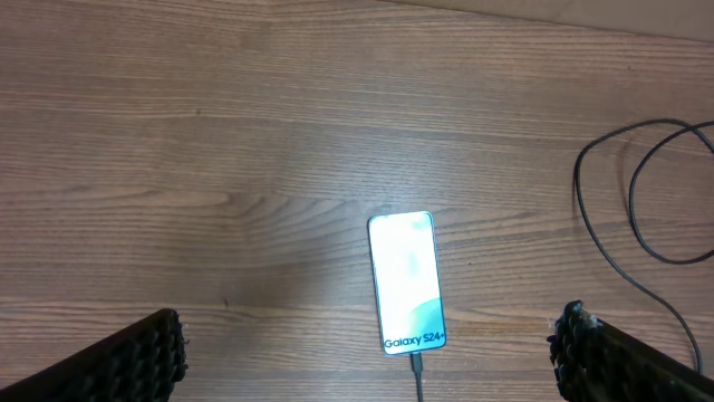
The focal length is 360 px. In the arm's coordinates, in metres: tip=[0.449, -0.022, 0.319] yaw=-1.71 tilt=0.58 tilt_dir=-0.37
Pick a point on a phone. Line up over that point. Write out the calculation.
Phone: pixel (403, 239)
Spot straight below the gripper: (313, 261)
Offset right in the picture ≈ 0.101 m
Offset up in the picture ≈ 0.026 m
Picture right, in the arm's axes = (cos(yaw), sin(yaw)) = (cos(-1.71), sin(-1.71)) = (-0.139, -0.990)
Picture up, in the arm's axes = (-sin(yaw), cos(yaw)) = (0.990, -0.139)
Move = offset right × picture right + offset up × picture up = 0.101 × (-0.139, -0.990) + 0.026 × (0.990, -0.139) = (0.012, -0.104) m
Goal = tip + move = (0.449, -0.022) + (0.012, -0.104) = (0.461, -0.126) m
Distance to move = √(0.012² + (-0.104)²) = 0.105 m
Lined up before moving (within 0.02 m)? 0.105 ≥ 0.02, so no
